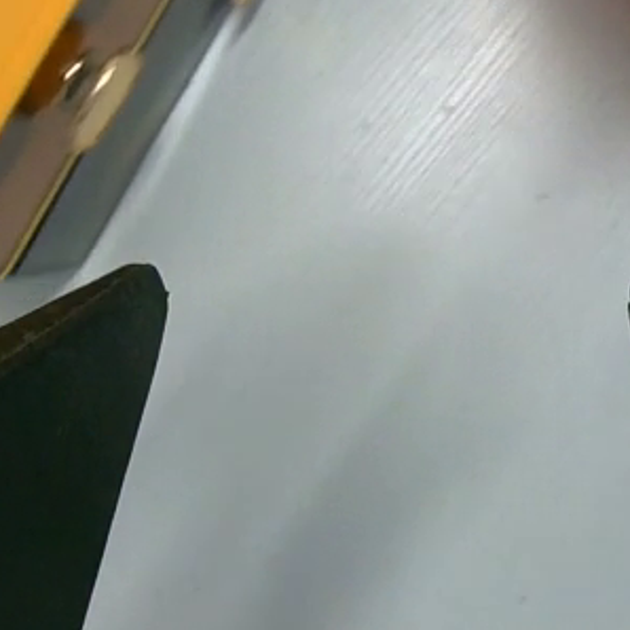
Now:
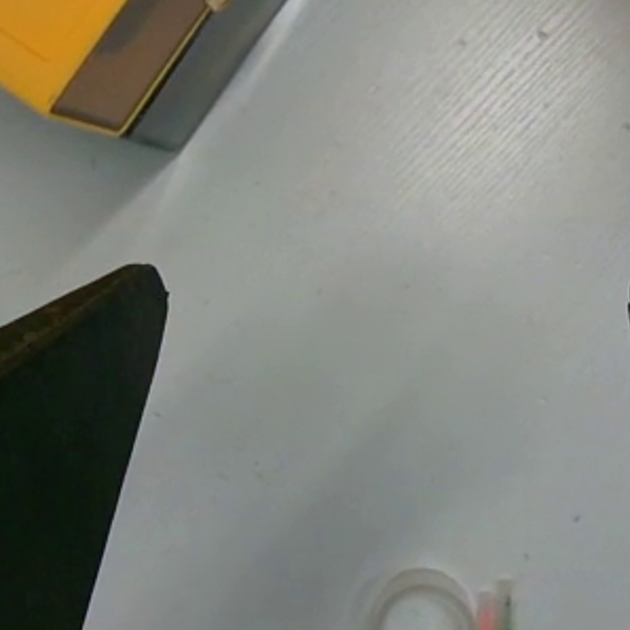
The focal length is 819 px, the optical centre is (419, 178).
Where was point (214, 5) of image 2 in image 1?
[86, 142]
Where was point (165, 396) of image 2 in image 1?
hidden
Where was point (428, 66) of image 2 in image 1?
[332, 152]
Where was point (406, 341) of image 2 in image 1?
[335, 436]
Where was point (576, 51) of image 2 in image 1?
[482, 123]
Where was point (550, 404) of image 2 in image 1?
[487, 485]
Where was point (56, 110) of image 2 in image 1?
out of view
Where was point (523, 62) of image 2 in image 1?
[429, 139]
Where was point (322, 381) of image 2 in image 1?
[252, 486]
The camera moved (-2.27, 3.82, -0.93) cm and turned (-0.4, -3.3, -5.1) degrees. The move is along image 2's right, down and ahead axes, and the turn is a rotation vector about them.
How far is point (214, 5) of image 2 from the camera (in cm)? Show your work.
In image 1: (86, 142)
Lens distortion: small
With the camera's turn undone = (86, 142) rotated by (0.4, 3.3, 5.1) degrees = (144, 110)
Parallax in y = 110 - 5 = 105 px
Pixels from centre = 110 - 178 = -68 px
Depth = (focal length · move down - pixels from centre · move ahead) / parallax = (819 · 3.82 - (-68) · (-0.93)) / 105 = (3128.58 - 63.24) / 105 = 3065.34 / 105 = 29.2 cm
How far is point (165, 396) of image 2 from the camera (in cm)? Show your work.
In image 1: hidden, so can't triangulate
Estimated depth ≈ 40.1 cm
